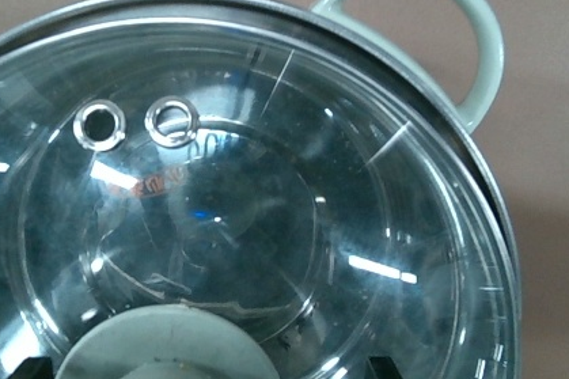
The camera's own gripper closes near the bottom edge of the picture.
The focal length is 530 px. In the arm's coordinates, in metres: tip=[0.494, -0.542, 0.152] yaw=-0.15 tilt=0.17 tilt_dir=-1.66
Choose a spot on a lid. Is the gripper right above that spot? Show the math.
Lid: pixel (171, 284)
Spot straight below the gripper: (210, 367)
Error right in the picture ≈ -0.014 m
Error up in the picture ≈ 0.014 m
Picture right, in the arm's axes = (cos(yaw), sin(yaw)) = (cos(-0.15), sin(-0.15)) = (0.989, -0.149)
Picture up, in the arm's axes = (-sin(yaw), cos(yaw)) = (0.149, 0.989)
Move = error right × picture right + error up × picture up = -0.014 × (0.989, -0.149) + 0.014 × (0.149, 0.989) = (-0.012, 0.016) m
Goal = tip + move = (0.494, -0.542) + (-0.012, 0.016) = (0.482, -0.526) m
Distance to move = √((-0.012)² + 0.016²) = 0.02000 m
Lined up (within 0.02 m)? 0.02000 ≥ 0.02, so no
